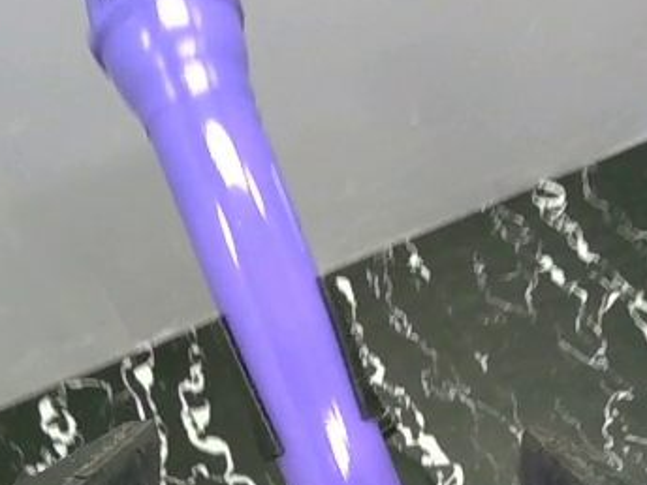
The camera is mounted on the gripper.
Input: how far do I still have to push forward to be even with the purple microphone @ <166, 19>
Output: Along where the gripper points, the separation between its tips and the purple microphone @ <166, 19> is 129 millimetres.
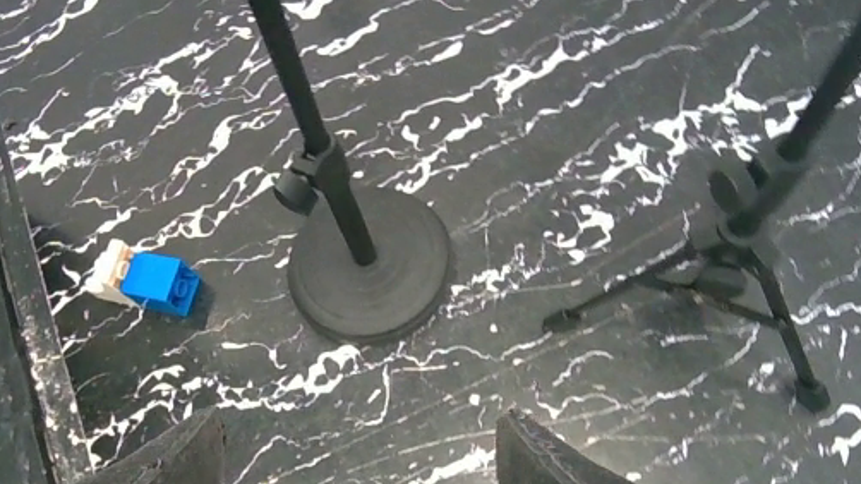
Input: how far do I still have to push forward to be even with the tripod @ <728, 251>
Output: Along where the gripper points, the separation between its tips and the tripod @ <728, 251> is 165 millimetres.
